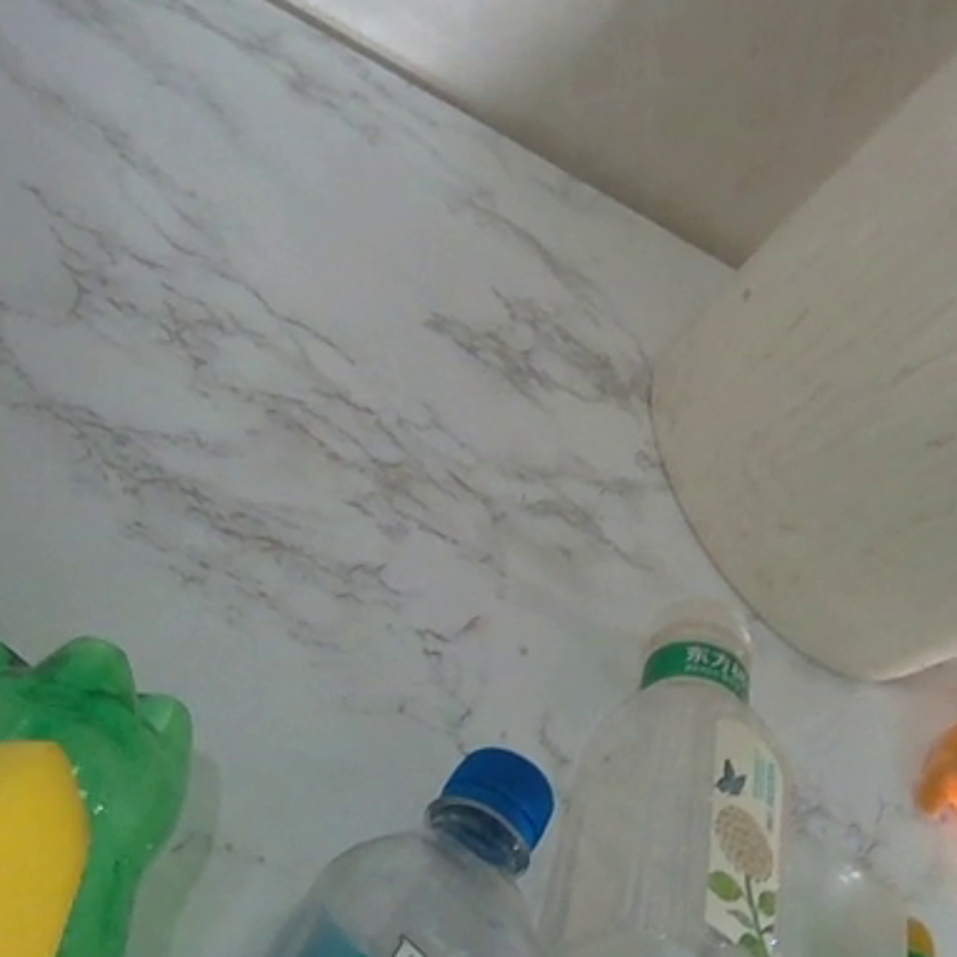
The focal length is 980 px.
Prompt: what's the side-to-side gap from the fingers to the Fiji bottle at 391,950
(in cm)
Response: left: 3.9

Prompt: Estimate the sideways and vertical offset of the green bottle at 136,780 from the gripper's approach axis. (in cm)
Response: left: 9.0, then down: 7.7

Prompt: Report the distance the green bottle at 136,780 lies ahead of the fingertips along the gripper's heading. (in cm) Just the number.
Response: 7.5

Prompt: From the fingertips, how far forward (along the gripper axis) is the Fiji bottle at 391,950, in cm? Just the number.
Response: 6.5

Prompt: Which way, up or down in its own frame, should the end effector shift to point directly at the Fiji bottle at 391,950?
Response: down

